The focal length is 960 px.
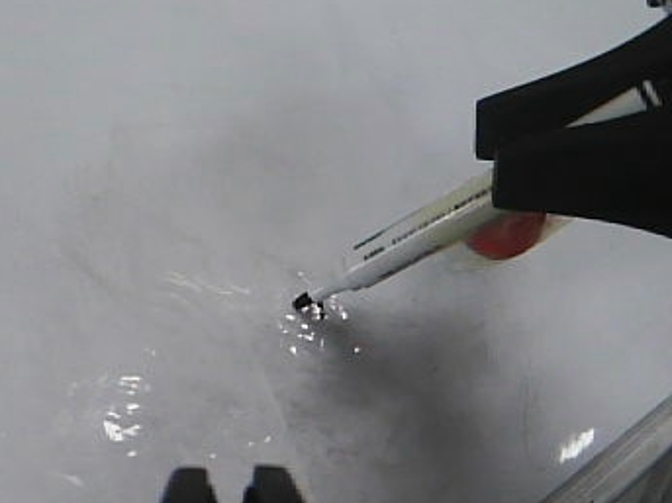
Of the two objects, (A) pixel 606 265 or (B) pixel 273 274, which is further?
(A) pixel 606 265

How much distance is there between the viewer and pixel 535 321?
1.446ft

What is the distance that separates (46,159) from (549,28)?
0.310m

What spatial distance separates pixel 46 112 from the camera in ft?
0.959

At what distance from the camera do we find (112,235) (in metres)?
0.299

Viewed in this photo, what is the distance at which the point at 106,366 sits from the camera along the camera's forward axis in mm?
285

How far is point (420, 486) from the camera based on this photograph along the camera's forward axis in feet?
1.195

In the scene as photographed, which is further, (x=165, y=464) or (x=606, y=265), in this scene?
(x=606, y=265)

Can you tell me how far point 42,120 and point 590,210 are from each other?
16.7 cm

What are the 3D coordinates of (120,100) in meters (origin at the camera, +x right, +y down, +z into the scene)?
(-0.071, -0.050, 0.313)

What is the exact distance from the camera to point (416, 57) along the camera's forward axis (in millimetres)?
430

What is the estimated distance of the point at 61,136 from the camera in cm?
29.4

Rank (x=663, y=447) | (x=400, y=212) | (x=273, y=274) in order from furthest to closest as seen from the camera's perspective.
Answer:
(x=663, y=447) → (x=400, y=212) → (x=273, y=274)

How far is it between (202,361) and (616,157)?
13.9cm

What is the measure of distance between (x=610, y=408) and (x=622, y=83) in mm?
209

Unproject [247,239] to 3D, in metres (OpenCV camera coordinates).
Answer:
(-0.031, -0.004, 0.338)

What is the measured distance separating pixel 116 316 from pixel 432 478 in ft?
0.474

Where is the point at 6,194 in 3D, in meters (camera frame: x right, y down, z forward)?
(-0.097, -0.017, 0.276)

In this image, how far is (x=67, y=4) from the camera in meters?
0.308

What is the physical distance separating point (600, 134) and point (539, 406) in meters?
0.175

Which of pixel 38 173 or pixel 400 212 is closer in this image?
pixel 38 173

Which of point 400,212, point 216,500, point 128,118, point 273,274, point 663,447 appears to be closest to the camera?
point 216,500

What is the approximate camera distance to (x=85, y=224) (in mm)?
292
